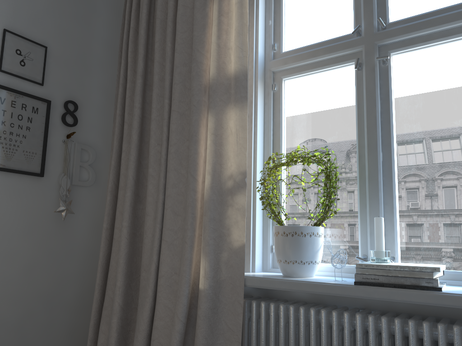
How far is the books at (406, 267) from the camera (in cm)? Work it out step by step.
Edges: (356, 264), (445, 268)
Actual size ~ 32.0 cm
Size in the image = sqrt((445 - 356)**2 + (268 - 264)**2) = 89 px
Focal length ~ 400 px
Depth = focal length * actual size / size in the image = 400 * 32.0 / 89 = 143.8 cm
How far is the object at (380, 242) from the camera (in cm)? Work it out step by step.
Edges: (380, 217), (380, 263)
Actual size ~ 17.2 cm
Size in the image = 263 - 217 = 46 px
Depth = focal length * actual size / size in the image = 400 * 17.2 / 46 = 149.6 cm
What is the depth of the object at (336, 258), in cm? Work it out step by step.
Edges: (329, 238), (341, 280)
Actual size ~ 17.2 cm
Size in the image = sqrt((341 - 329)**2 + (280 - 238)**2) = 44 px
Depth = focal length * actual size / size in the image = 400 * 17.2 / 44 = 156.4 cm
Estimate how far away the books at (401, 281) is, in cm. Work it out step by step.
Edges: (354, 277), (439, 283)
Actual size ~ 30.6 cm
Size in the image = sqrt((439 - 354)**2 + (283 - 277)**2) = 85 px
Depth = focal length * actual size / size in the image = 400 * 30.6 / 85 = 144.0 cm
